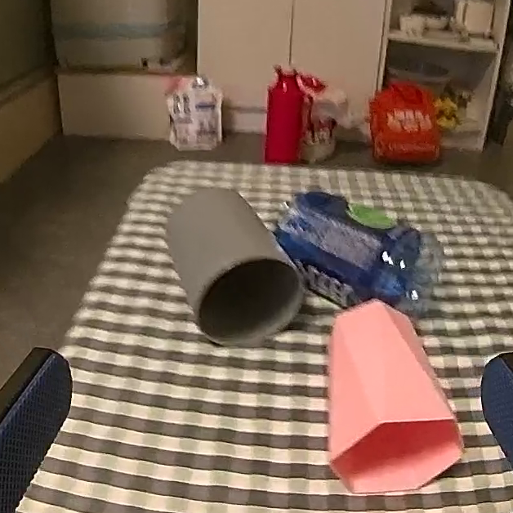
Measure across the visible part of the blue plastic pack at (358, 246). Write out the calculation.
Actual span: about 7.3 cm
Edge pixels: (336, 306), (373, 209)
Apparent span = sqrt((373 - 336)^2 + (306 - 209)^2) = 104 px
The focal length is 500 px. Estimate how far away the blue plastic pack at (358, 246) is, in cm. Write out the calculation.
Distance = focal length * actual span / apparent span = 500 * 7.3 / 104 = 35.1 cm
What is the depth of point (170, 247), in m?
0.35
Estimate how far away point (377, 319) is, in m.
0.27
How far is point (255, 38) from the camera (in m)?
1.81
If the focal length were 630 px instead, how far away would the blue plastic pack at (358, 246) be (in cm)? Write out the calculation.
Distance = focal length * actual span / apparent span = 630 * 7.3 / 104 = 44.2 cm
